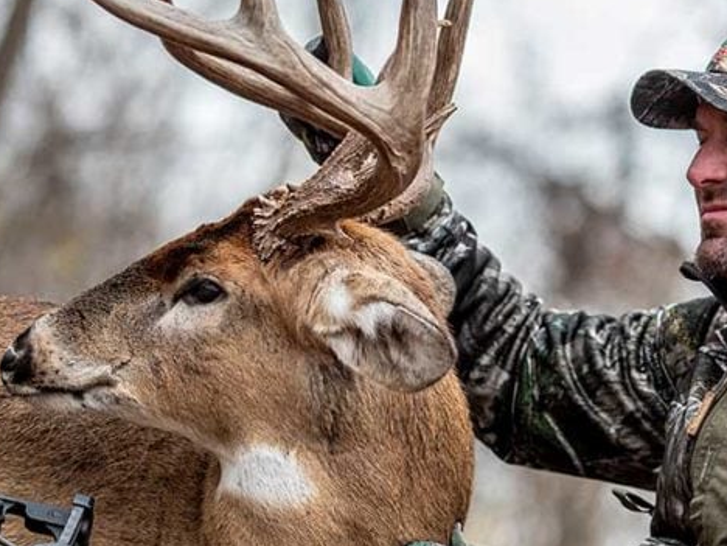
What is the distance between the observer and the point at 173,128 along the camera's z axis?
2754cm

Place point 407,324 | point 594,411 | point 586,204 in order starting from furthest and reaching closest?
point 586,204 > point 594,411 > point 407,324

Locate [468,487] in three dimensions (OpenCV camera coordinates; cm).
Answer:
(35, 71, 586)

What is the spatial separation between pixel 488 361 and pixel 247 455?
131 cm

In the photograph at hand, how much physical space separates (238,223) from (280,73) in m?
0.60

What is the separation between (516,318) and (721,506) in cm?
165

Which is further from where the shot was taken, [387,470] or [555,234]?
[555,234]

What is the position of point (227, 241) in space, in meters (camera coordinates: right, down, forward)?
(-0.44, -0.10, 5.69)

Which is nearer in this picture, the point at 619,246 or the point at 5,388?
the point at 5,388

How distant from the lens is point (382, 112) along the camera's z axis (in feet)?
17.7

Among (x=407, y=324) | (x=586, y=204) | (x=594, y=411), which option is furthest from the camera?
(x=586, y=204)

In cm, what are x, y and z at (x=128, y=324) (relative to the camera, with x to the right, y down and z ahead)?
(-75, 16, 564)

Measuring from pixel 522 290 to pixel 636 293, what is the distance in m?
14.3

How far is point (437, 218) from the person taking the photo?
6365 millimetres

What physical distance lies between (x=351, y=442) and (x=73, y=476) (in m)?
0.97

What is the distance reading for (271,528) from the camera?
551 centimetres

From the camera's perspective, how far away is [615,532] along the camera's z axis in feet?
72.0

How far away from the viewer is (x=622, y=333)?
6.54m

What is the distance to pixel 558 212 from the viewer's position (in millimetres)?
20965

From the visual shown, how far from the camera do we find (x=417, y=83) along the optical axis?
540 cm

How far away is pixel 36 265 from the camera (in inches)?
981

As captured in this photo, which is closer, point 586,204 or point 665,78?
point 665,78

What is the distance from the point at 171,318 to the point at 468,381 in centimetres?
140
